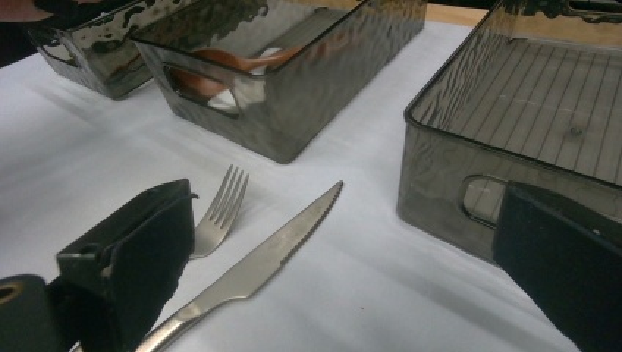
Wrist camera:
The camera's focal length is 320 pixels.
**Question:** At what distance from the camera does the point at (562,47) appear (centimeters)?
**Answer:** 29.4 cm

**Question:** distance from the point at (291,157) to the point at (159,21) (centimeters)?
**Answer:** 16.7 cm

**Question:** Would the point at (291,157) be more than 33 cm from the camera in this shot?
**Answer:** no

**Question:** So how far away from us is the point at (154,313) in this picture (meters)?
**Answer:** 0.068 m

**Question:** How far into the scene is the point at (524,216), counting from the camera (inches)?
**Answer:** 3.0 in

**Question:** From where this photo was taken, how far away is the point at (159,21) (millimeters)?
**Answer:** 269 mm

